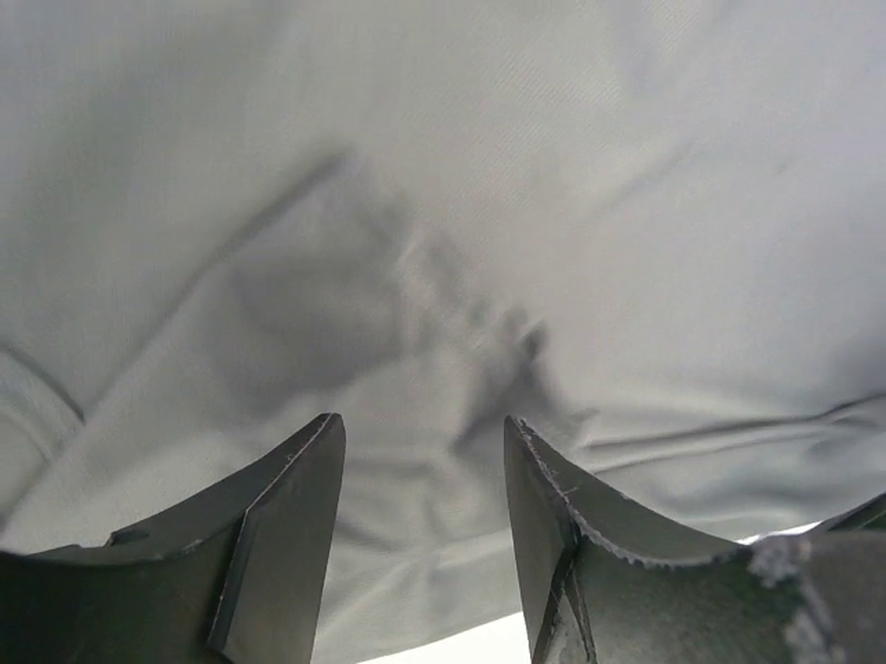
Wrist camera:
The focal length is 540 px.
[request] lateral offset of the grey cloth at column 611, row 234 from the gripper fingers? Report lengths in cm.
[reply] right by 6.8 cm
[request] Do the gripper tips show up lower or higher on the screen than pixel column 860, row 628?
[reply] higher
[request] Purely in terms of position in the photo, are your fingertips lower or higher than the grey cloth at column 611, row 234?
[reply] lower
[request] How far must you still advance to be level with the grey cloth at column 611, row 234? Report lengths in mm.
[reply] 81 mm
